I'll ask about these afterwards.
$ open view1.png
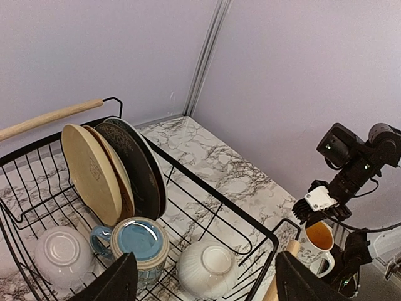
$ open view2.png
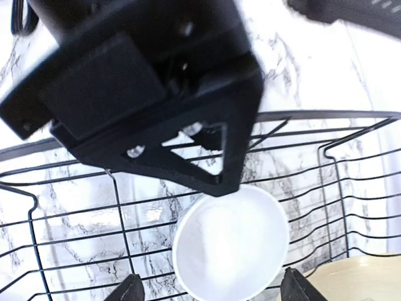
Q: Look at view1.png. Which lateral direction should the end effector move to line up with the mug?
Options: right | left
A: right
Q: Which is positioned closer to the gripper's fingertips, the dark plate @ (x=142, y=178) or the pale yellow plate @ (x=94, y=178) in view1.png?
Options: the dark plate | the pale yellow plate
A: the dark plate
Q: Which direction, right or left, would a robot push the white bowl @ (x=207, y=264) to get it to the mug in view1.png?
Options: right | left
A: right
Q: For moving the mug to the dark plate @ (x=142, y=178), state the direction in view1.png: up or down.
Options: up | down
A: up
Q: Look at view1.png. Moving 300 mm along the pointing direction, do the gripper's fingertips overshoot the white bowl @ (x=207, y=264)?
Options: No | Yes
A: Yes
